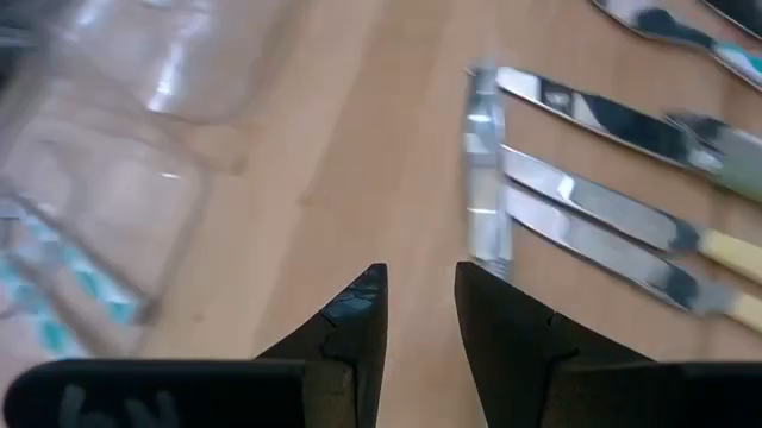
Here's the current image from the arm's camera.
to point at the pale bluish handle at (742, 61) how must the gripper move in left right and up down
[m] A rough figure will do.
Answer:
right by 0.16 m, then up by 0.06 m
Tell me how much farther the gripper must advance to line up with the pale bluish handle at (742, 61). [m] A rough figure will do.
Answer:
around 0.10 m
